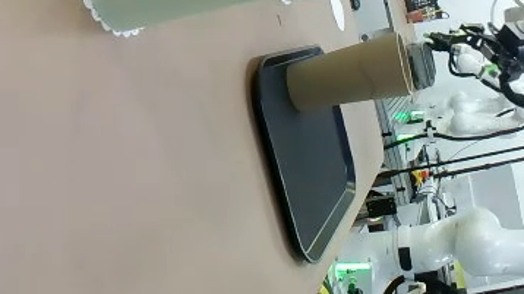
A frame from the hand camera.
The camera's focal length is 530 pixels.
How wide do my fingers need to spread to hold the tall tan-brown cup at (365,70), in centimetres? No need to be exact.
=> Roughly 7 centimeters.
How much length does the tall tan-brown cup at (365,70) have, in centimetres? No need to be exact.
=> My estimate is 16 centimeters.
